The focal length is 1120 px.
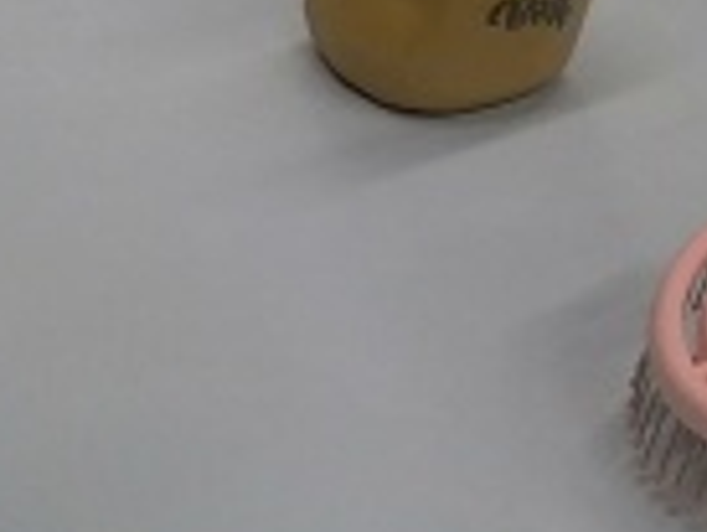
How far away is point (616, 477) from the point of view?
221 mm

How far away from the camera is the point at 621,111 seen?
34.6 centimetres

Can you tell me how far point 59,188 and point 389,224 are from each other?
0.082 metres

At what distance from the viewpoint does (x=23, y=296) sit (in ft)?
0.797

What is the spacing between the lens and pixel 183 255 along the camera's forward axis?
26.1cm

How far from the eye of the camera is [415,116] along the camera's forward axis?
0.328m

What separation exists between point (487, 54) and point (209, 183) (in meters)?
0.088

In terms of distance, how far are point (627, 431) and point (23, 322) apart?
12.8cm

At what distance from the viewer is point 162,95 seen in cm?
32.0

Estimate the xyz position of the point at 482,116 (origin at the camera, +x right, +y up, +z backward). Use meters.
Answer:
(0.038, 0.044, -0.333)

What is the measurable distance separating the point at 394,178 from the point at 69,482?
131 mm

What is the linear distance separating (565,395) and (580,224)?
6.7 cm

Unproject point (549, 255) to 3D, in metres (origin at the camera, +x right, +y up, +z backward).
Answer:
(0.049, 0.002, -0.279)

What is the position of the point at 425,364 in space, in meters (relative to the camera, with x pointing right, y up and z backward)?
(0.016, -0.021, -0.241)

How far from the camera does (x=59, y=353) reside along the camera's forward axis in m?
0.229

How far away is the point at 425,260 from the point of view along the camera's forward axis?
10.68 inches

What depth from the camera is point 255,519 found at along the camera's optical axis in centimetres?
20.1
